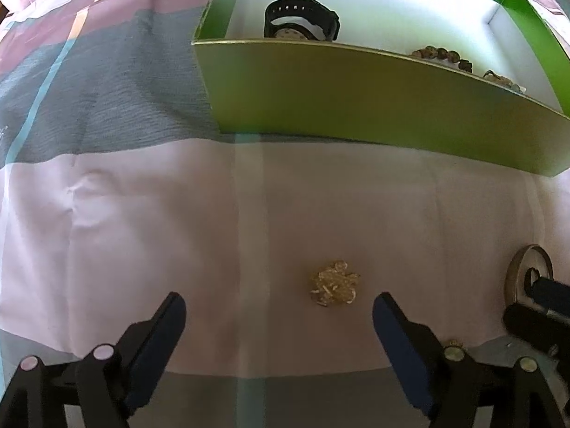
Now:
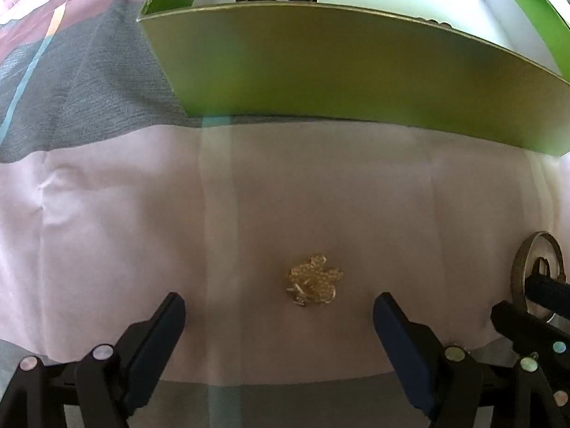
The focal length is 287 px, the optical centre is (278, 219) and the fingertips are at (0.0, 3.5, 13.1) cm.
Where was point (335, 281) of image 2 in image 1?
[355, 284]
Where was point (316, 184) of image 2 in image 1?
[337, 199]
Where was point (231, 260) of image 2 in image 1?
[261, 265]
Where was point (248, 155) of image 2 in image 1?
[278, 171]
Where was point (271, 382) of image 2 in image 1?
[294, 374]
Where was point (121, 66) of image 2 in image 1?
[150, 78]
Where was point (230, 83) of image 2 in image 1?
[264, 106]
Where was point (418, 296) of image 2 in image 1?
[423, 299]
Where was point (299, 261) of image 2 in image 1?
[324, 267]
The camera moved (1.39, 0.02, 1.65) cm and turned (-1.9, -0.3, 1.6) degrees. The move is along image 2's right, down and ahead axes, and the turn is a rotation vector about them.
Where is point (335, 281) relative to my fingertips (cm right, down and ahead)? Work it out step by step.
Match in image 1: (355, 284)
Lens distortion: too large to triangulate
Estimated depth: about 11.7 cm
Right of the camera = (x - centre x) * depth / focal length = (335 - 278) * 11.7 / 287 = 2.3 cm
Down from the camera = (y - centre y) * depth / focal length = (281 - 219) * 11.7 / 287 = 2.5 cm
From the fingertips = (right, down, depth) - fingertips = (2.3, 2.5, 11.7) - (0.0, 3.5, 13.1) = (2.3, -1.0, -1.4) cm
Is that point where the fingertips would close? maybe
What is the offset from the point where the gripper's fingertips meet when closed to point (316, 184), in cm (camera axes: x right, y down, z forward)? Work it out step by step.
Match in image 1: (337, 199)
Lens distortion: small
Corrected for the turn = (337, 199) rotated by (1.9, 0.3, -1.6) degrees = (338, 188)
Parallax in x = 338 - 316 = 22 px
Pixels from centre = 338 - 278 = 60 px
Depth = (focal length * move right - pixels from centre * move ahead) / parallax = (287 * 1.39 - 60 * 1.65) / 22 = (398.93 - 99) / 22 = 299.93 / 22 = 13.6 cm
Right of the camera = (x - centre x) * depth / focal length = (316 - 278) * 13.6 / 287 = 1.8 cm
Down from the camera = (y - centre y) * depth / focal length = (184 - 219) * 13.6 / 287 = -1.7 cm
From the fingertips = (right, down, depth) - fingertips = (1.8, -1.7, 13.6) - (0.0, 3.5, 13.1) = (1.8, -5.2, 0.5) cm
Is that point where the fingertips would close? no
